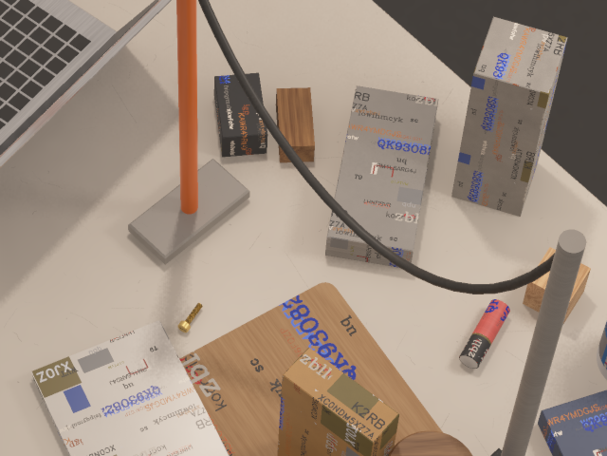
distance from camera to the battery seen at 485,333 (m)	2.03
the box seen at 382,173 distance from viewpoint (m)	2.10
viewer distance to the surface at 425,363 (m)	2.03
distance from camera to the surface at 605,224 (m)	2.12
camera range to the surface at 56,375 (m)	1.99
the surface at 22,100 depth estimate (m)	2.16
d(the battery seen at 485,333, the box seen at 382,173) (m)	0.20
